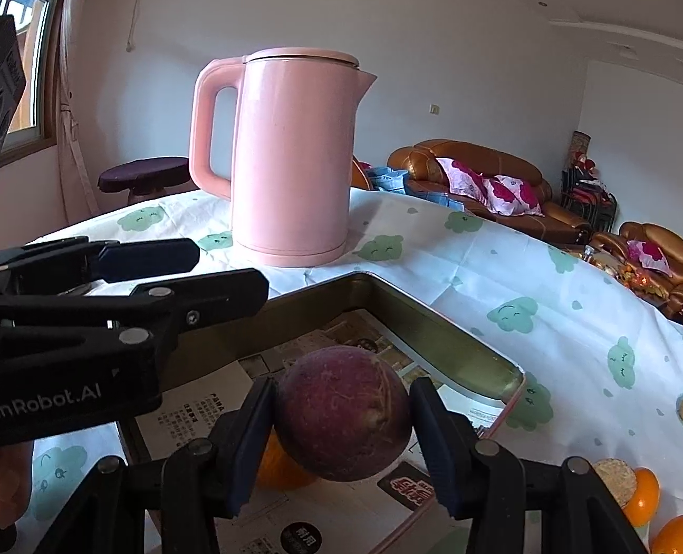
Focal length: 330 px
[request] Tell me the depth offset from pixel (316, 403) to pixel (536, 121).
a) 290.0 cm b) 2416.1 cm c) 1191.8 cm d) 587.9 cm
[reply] a)
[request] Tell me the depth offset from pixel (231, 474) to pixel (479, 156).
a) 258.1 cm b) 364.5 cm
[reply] a)
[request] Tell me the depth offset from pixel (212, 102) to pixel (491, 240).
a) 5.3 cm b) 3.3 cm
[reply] a)
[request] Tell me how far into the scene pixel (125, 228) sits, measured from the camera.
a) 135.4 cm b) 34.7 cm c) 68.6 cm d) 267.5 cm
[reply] b)
